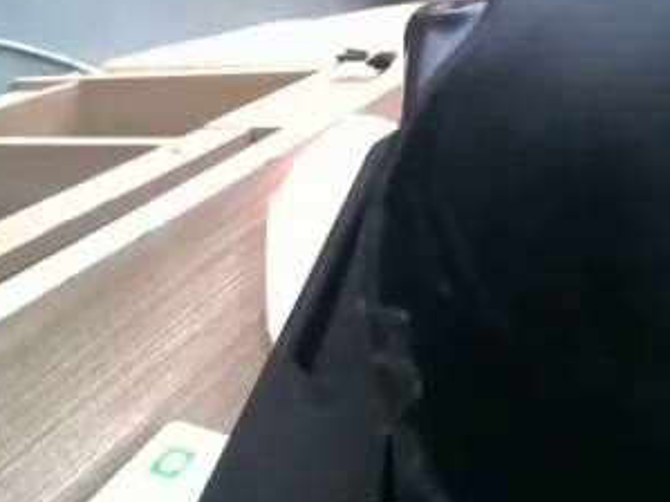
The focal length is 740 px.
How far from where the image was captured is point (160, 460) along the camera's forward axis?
373 mm

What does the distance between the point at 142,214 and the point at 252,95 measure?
0.558 metres

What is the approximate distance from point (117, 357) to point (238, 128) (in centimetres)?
26.4

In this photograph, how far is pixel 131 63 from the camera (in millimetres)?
1237

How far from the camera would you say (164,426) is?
15.44 inches

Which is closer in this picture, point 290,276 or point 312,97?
point 290,276

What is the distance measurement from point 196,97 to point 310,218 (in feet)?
1.941

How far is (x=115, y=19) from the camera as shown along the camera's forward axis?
1262mm

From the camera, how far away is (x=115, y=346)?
36.8cm

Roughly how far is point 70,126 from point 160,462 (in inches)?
31.17

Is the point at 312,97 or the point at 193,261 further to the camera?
the point at 312,97

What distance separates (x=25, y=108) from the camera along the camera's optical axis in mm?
1023

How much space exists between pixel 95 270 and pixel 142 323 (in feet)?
0.139

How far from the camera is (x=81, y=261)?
1.156 ft

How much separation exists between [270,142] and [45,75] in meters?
0.800

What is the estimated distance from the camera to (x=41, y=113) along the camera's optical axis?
1.037m

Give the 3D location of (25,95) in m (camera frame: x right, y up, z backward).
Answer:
(-0.412, 0.215, -1.072)

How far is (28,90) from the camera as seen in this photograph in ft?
3.594

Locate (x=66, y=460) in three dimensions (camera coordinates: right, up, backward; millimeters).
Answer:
(-113, -90, -352)

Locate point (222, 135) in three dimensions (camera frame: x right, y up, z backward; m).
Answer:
(-0.083, 0.089, -0.581)
